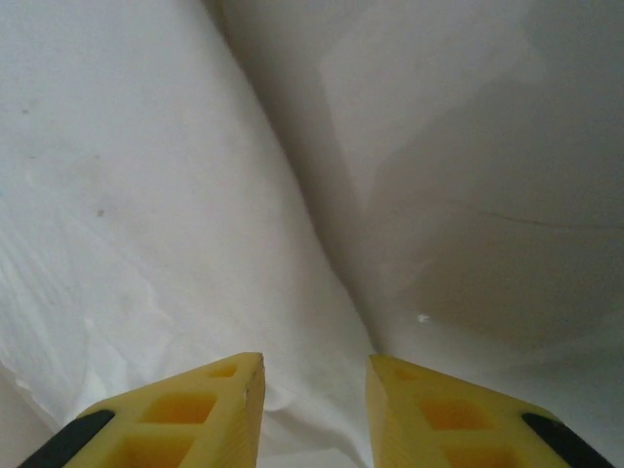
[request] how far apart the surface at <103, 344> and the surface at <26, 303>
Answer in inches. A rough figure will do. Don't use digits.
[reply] Four inches.
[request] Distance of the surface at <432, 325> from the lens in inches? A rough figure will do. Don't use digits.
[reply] Four inches.
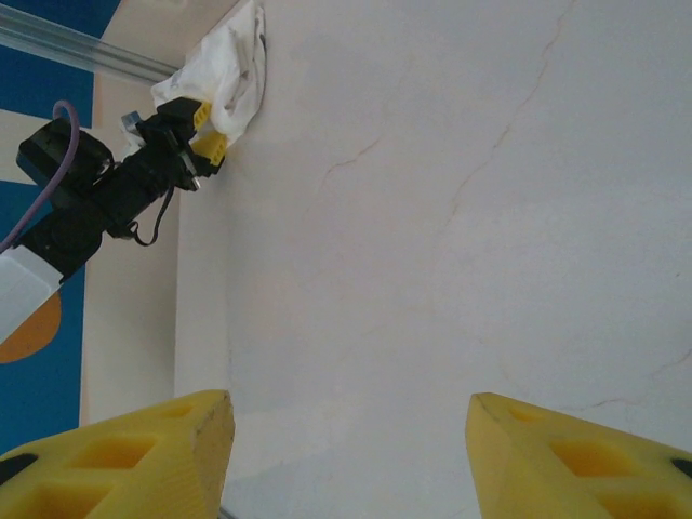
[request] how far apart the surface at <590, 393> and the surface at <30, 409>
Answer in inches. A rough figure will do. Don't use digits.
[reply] Twenty-eight inches.
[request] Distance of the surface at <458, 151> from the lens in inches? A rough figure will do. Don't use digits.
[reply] Twelve inches.
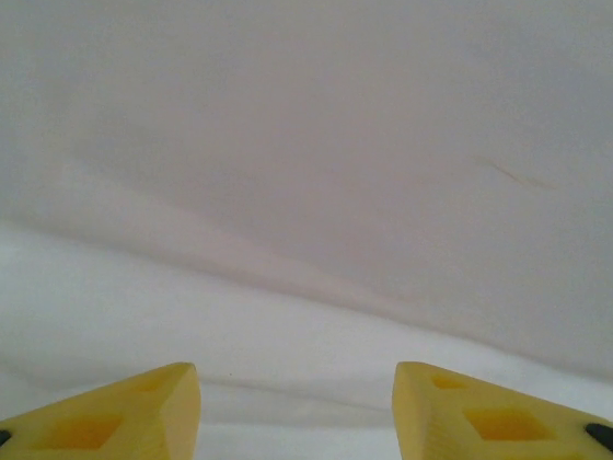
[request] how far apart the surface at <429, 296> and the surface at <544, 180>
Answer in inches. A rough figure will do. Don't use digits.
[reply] Five inches.
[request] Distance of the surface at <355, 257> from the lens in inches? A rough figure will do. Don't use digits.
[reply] Ten inches.
